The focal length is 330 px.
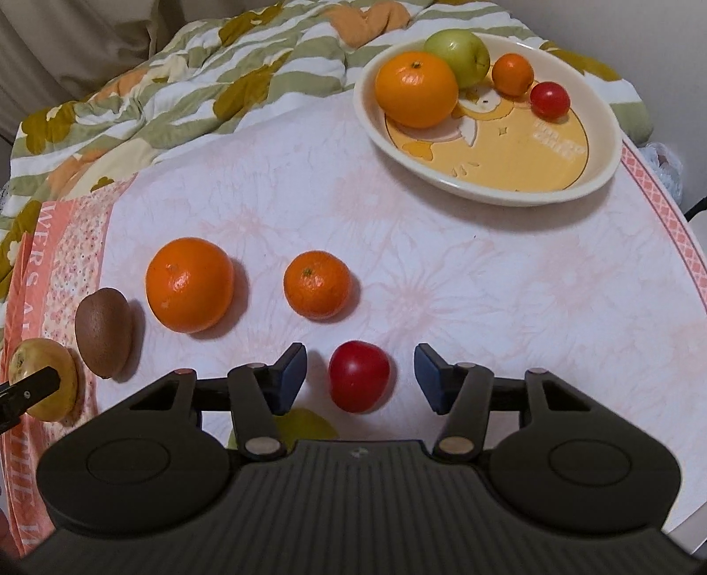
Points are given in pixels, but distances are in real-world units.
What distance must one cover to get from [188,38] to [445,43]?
1046 millimetres

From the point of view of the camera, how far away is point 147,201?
10.01 inches

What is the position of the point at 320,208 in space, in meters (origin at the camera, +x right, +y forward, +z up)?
(-0.025, 0.215, 0.041)

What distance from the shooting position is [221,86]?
2.024 feet

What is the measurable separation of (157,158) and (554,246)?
2.284 ft

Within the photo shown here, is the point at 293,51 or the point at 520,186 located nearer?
the point at 520,186

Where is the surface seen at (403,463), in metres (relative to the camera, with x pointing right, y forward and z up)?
(0.008, 0.052, -0.035)

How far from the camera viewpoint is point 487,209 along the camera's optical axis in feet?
0.640

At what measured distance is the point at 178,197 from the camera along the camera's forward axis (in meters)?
0.247

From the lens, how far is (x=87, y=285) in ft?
0.756

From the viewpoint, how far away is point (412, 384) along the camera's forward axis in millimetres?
162

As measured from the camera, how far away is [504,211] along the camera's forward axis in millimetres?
193

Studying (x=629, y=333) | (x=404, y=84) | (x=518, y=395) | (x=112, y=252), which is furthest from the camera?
(x=112, y=252)

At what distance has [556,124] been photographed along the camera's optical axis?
8.25 inches

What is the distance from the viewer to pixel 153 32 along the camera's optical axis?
2.565 ft

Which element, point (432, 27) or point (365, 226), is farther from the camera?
point (432, 27)

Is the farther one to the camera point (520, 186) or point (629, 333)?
point (520, 186)

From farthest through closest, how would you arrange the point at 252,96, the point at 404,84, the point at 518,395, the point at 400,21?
1. the point at 400,21
2. the point at 252,96
3. the point at 404,84
4. the point at 518,395

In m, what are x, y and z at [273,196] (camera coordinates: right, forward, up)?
(-0.059, 0.226, 0.053)

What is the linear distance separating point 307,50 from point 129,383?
2.177 ft

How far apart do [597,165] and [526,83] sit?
9.0cm

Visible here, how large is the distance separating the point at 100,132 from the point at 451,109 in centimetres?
92.6

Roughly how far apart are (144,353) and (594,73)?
66.5 cm
